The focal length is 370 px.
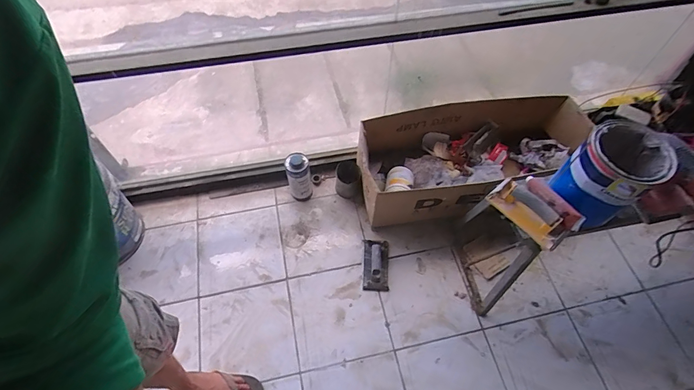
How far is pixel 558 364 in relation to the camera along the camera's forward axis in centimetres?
117.8

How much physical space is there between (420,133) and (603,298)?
2.805 feet

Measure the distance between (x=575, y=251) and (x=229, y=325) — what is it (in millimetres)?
1246

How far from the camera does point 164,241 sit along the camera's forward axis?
4.594ft

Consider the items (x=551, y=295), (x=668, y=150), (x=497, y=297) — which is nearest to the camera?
(x=668, y=150)

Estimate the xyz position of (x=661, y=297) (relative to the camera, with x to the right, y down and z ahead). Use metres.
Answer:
(1.084, 0.355, 1.287)

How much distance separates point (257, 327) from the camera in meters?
1.225

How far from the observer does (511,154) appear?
4.737ft

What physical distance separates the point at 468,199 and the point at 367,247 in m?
0.389

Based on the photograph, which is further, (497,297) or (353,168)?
(353,168)

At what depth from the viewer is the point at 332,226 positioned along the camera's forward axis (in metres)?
1.431

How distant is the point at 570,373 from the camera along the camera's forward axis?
3.821 feet

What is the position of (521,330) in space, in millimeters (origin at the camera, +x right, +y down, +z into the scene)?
(570, 443, 1218)

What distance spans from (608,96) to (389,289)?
4.260 feet

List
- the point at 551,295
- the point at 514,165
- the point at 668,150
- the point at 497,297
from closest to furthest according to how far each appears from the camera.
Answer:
the point at 668,150, the point at 497,297, the point at 551,295, the point at 514,165

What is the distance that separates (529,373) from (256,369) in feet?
2.784

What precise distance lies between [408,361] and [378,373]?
0.330ft

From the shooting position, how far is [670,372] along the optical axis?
3.843 ft

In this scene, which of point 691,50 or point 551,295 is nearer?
point 551,295

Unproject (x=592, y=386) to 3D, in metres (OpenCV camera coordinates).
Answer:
(0.752, 0.586, 1.142)

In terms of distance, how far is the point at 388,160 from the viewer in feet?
4.951

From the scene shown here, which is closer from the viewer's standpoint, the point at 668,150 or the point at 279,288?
the point at 668,150

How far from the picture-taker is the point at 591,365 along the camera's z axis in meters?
1.173
